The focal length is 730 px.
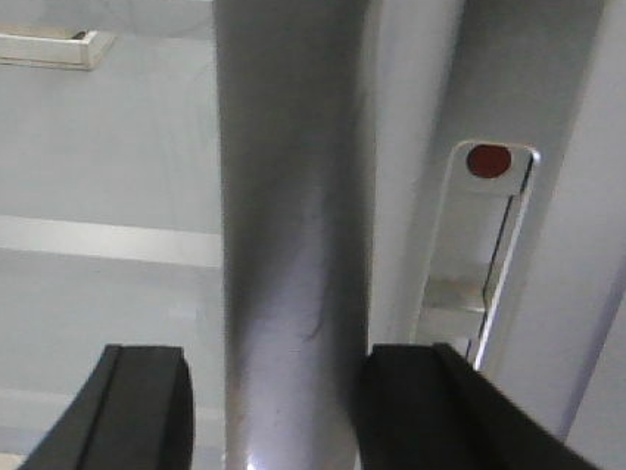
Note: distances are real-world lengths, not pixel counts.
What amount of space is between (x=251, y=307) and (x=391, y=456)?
26 millimetres

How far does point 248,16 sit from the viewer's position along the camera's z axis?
7.4cm

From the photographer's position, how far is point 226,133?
0.085m

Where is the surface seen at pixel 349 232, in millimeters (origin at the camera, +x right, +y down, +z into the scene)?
(5, 0, 93)

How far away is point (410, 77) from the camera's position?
209mm

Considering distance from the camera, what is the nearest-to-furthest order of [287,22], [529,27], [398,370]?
[287,22] → [398,370] → [529,27]

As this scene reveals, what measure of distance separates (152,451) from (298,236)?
0.100 feet

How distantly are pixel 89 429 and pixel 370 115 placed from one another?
5.0 cm

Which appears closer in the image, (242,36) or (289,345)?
(242,36)

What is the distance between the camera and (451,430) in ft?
0.296

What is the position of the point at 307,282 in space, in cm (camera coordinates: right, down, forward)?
(-0.1, 0.6, 9.6)

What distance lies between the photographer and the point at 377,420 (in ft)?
0.322

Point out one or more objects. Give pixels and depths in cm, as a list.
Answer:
- handle (283,167): 8.5 cm

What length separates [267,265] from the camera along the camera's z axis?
9.5 cm

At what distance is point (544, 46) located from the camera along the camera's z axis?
0.707 ft

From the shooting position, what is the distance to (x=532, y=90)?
0.716 ft

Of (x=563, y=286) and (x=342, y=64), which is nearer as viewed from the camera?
(x=342, y=64)

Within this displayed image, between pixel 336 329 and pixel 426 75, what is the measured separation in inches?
5.24
